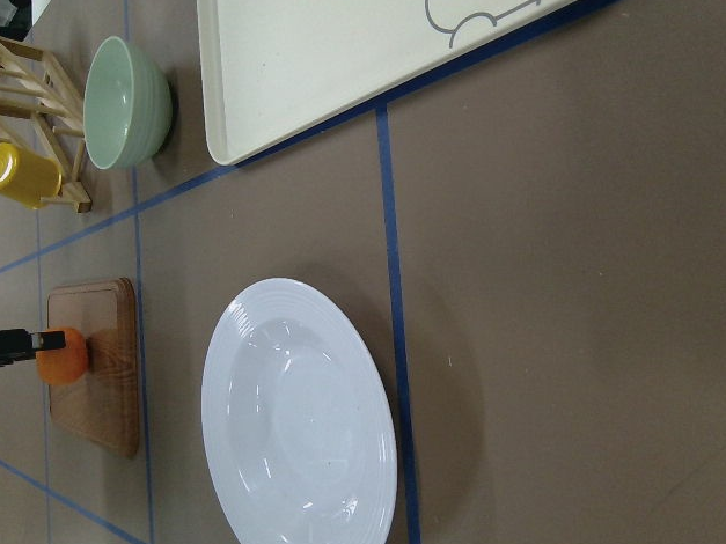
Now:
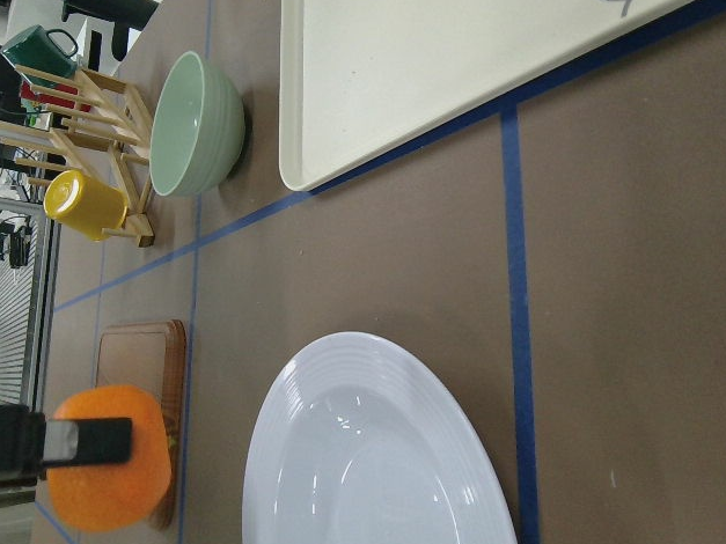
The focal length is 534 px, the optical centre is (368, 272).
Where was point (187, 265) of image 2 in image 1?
[128, 228]
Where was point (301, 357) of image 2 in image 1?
[240, 299]
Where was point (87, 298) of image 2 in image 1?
[24, 262]
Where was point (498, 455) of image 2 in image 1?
[383, 356]
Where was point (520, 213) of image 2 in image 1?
[391, 185]
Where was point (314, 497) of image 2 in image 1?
[257, 404]
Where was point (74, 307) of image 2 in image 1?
[13, 271]
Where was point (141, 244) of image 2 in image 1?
[80, 210]
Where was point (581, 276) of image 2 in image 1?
[429, 229]
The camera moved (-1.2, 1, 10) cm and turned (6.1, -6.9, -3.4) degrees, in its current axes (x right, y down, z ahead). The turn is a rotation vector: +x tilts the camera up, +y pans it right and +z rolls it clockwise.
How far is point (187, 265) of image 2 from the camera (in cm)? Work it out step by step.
In image 1: (128, 228)
Lens distortion: small
With the camera's turn undone = (128, 228) rotated by (-6.1, 6.9, 3.4) degrees = (204, 274)
Disparity in x = 204 - 187 = 17 px
Pixels from centre = 204 - 368 = -164 px
Depth = (focal length · move right - pixels from centre · move ahead) / disparity = (534 · (-1.2) - (-164) · 10) / 17 = (-640.8 - (-1640)) / 17 = 999.2 / 17 = 58.8 cm
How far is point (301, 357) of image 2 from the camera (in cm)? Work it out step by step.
In image 1: (240, 299)
Lens distortion: small
With the camera's turn undone = (240, 299) rotated by (-6.1, 6.9, 3.4) degrees = (302, 350)
Disparity in y = 350 - 357 = -7 px, too small to triangulate
Depth by eye ≈ 32.6 cm
